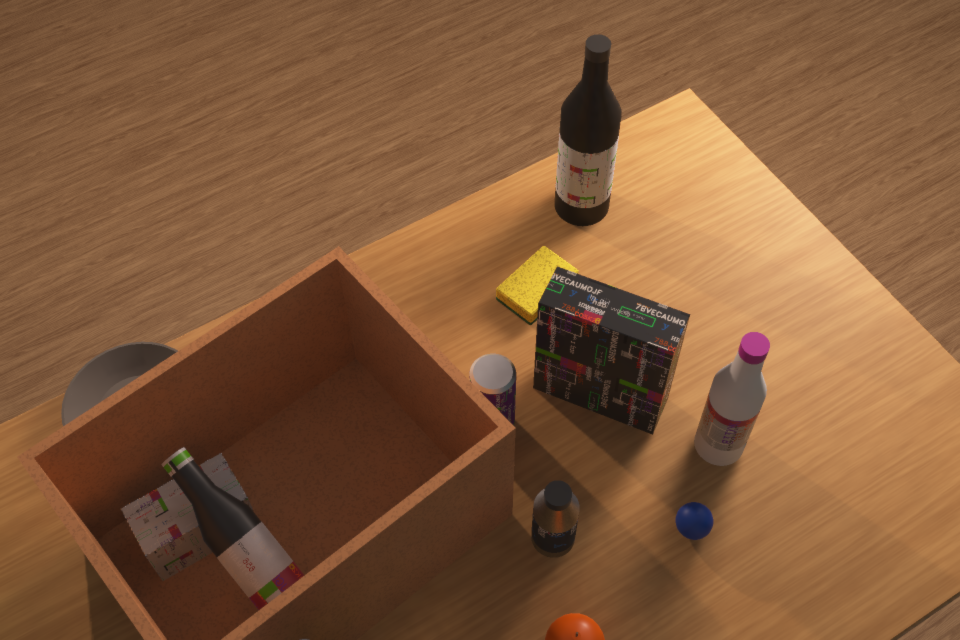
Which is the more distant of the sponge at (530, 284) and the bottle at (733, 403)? the sponge
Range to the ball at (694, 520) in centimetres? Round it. about 130 cm
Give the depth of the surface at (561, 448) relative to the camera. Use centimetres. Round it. about 140 cm
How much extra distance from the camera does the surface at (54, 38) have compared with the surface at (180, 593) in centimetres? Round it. about 158 cm
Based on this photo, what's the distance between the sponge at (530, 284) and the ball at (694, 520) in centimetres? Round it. about 38 cm
